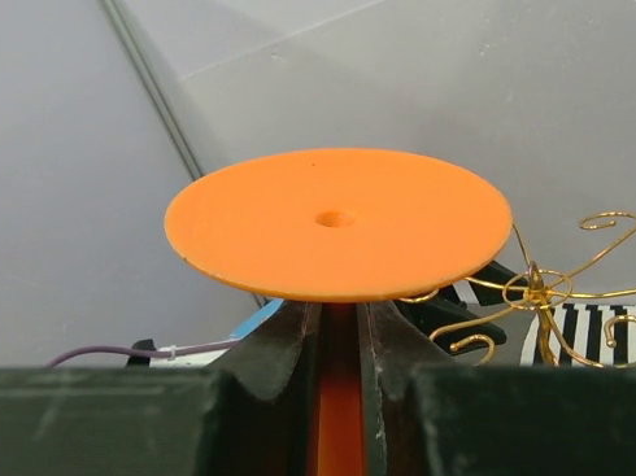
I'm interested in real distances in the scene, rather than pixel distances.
dist pixel 308,126 to pixel 244,253: 37 inches
pixel 110,356 farther than pixel 565,110 by: 14 inches
camera depth of pixel 181,97: 46 inches
farther one between pixel 244,253 and pixel 308,126: Pixel 308,126
depth at pixel 412,349: 3 inches
pixel 477,127 depth (from camera): 32 inches
est. distance pixel 412,349 to pixel 181,97: 46 inches
